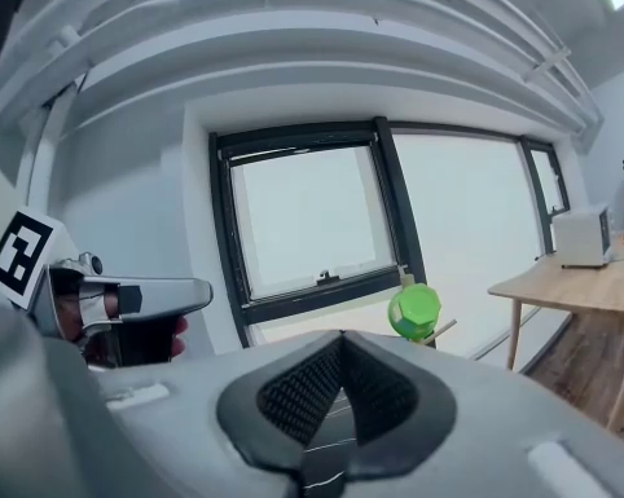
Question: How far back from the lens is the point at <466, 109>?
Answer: 81 centimetres

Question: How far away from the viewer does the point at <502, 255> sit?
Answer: 109 centimetres

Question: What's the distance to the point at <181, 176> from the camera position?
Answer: 61 centimetres

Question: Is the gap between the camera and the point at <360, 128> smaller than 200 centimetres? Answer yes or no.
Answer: yes

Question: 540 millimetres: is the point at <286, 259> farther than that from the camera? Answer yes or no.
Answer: yes

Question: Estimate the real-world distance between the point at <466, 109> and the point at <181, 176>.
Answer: 158 centimetres

